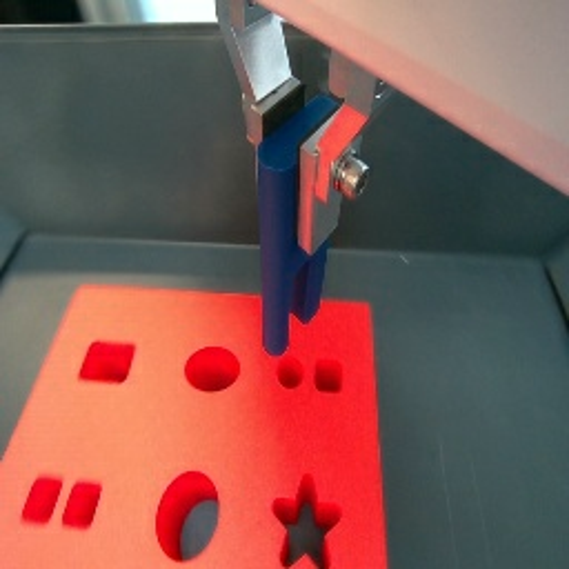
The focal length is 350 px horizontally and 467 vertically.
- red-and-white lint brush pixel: Red-and-white lint brush not visible.
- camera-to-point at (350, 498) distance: 193 mm.
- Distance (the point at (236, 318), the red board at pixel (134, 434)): 88 mm.
